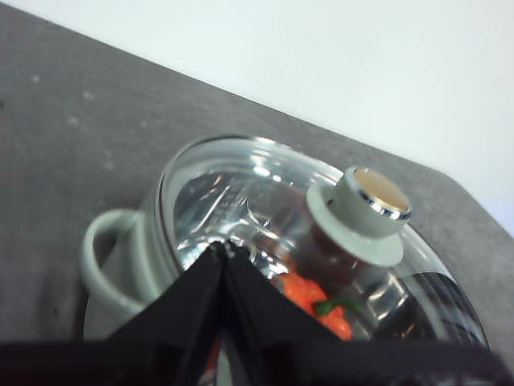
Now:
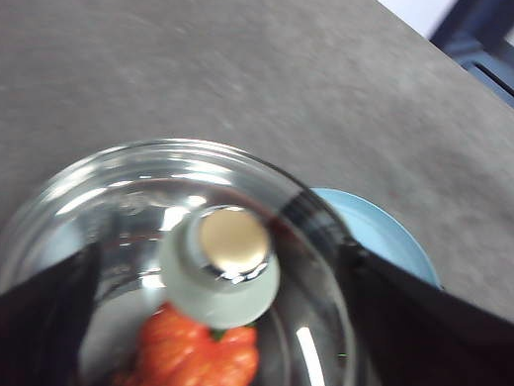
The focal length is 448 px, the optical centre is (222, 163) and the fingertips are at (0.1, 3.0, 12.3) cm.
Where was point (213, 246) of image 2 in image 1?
[365, 185]
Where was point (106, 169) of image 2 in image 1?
[257, 150]
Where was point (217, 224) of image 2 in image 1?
[368, 177]
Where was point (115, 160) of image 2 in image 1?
[264, 148]
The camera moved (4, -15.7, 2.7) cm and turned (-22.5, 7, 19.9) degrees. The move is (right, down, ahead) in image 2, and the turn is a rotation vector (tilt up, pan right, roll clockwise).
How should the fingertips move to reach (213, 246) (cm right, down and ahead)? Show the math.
In image 1: (365, 185)
Lens distortion: small
Corrected for the turn = (365, 185) rotated by (22.5, -7, -19.9) degrees = (283, -36)
Shift in y = -36 - 246 = -282 px
Pixels from centre = -36 - 163 = -199 px
Depth = (focal length * move down - pixels from centre * move ahead) / shift = (448 * (-15.7) - (-199) * 2.7) / (-282) = (-7033.6 - (-537.3)) / (-282) = -6496.3 / (-282) = 23.0 cm
Right of the camera = (x - centre x) * depth / focal length = (213 - 222) * 23.0 / 448 = -0.5 cm
Down from the camera = (y - centre y) * depth / focal length = (246 - 163) * 23.0 / 448 = 4.3 cm
From the fingertips = (right, down, depth) - fingertips = (-0.5, 4.3, 23.0) - (0.1, 3.0, 12.3) = (-0.6, 1.3, 10.7) cm
Is that point where the fingertips would close? no
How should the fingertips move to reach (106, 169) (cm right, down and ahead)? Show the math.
In image 1: (257, 150)
Lens distortion: small
Corrected for the turn = (257, 150) rotated by (22.5, -7, -19.9) degrees = (163, -37)
Shift in y = -37 - 169 = -206 px
Pixels from centre = -37 - 163 = -200 px
Depth = (focal length * move down - pixels from centre * move ahead) / shift = (448 * (-15.7) - (-200) * 2.7) / (-206) = (-7033.6 - (-540)) / (-206) = -6493.6 / (-206) = 31.5 cm
Right of the camera = (x - centre x) * depth / focal length = (106 - 222) * 31.5 / 448 = -8.2 cm
Down from the camera = (y - centre y) * depth / focal length = (169 - 163) * 31.5 / 448 = 0.4 cm
From the fingertips = (right, down, depth) - fingertips = (-8.2, 0.4, 31.5) - (0.1, 3.0, 12.3) = (-8.3, -2.6, 19.2) cm
Is that point where the fingertips would close? no
